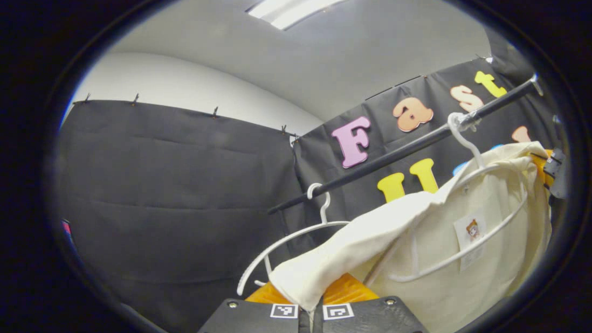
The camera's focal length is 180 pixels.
> How far back from the lens is pixel <287, 130>?
approx. 64.4 inches
> Which is at less depth: the cream garment at <440, 258> or pixel <349, 288>?
pixel <349, 288>
> Please determine how far apart the black rail at <398, 152> and the cream garment at <440, 258> are.
approx. 7.2 inches
> What distance separates the black rail at <398, 152> from the camera?
approx. 9.1 inches
